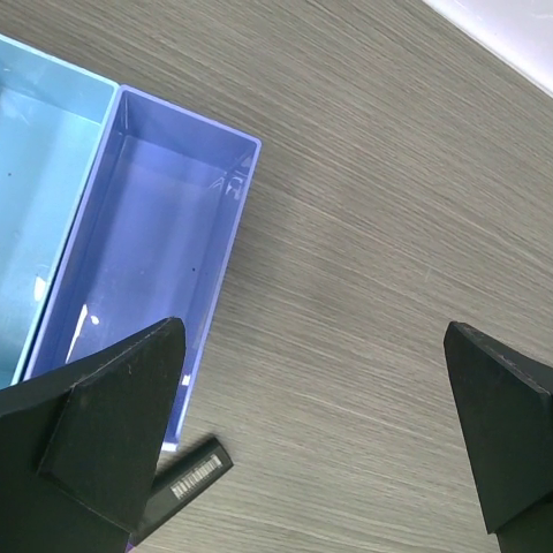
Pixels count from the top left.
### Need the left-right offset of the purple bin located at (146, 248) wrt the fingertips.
Taken left-right from the claw, the purple bin located at (146, 248) is located 109 millimetres to the left.

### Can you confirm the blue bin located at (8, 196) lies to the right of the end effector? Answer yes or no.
No.

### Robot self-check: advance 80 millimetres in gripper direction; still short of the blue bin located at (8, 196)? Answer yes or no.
Yes.

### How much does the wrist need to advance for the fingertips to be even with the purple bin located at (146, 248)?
Measured along the approach axis, the fingertips are short of the purple bin located at (146, 248) by 116 millimetres.

